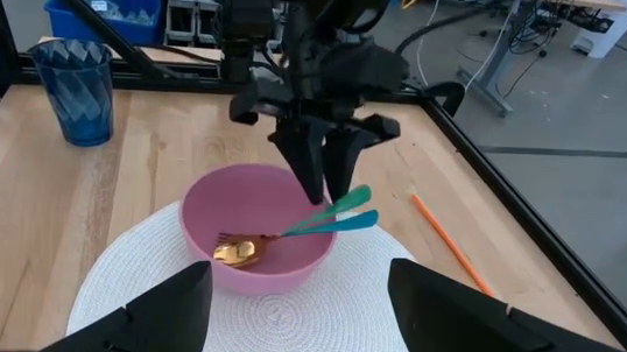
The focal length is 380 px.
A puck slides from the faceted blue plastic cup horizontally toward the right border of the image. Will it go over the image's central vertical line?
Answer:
yes
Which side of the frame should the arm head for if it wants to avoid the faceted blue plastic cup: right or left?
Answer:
right
